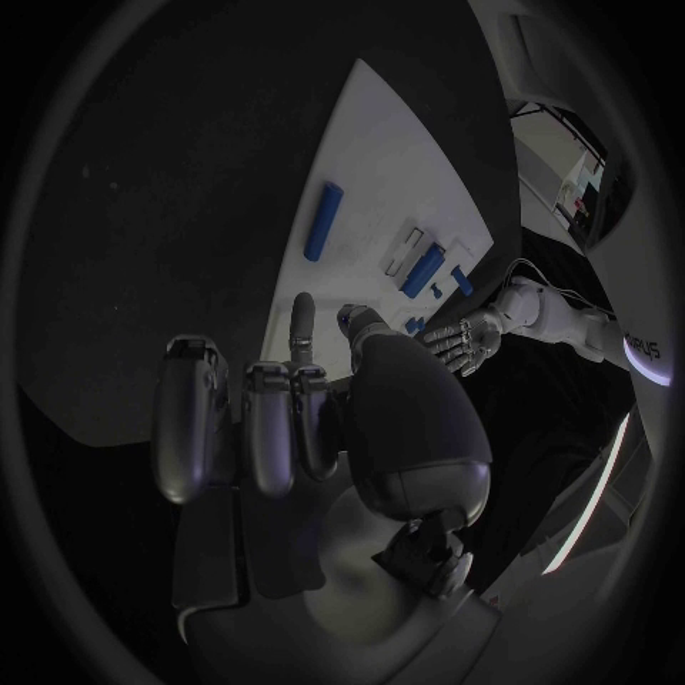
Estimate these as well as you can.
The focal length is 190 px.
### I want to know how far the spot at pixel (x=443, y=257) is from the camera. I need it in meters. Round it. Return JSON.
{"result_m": 0.20}

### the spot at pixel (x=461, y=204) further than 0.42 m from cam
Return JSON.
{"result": false}

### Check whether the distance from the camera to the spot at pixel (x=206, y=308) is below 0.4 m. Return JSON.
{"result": true}

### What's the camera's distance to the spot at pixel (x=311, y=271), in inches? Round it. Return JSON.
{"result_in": 7}

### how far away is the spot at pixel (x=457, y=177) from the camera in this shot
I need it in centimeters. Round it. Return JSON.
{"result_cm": 16}

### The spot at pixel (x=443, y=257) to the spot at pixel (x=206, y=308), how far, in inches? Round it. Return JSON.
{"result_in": 10}

